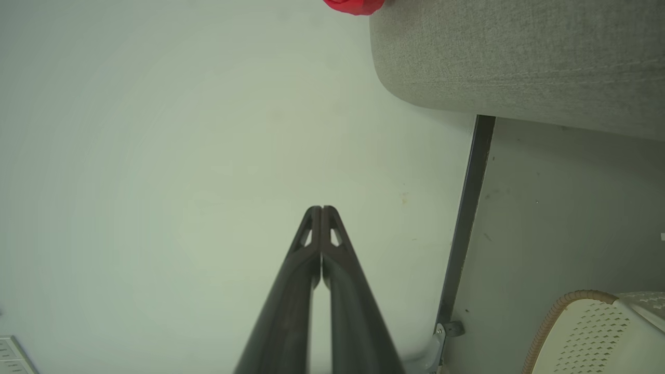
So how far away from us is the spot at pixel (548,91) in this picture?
0.160 meters

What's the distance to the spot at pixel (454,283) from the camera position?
0.822 meters

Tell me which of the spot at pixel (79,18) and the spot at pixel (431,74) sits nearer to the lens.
the spot at pixel (431,74)

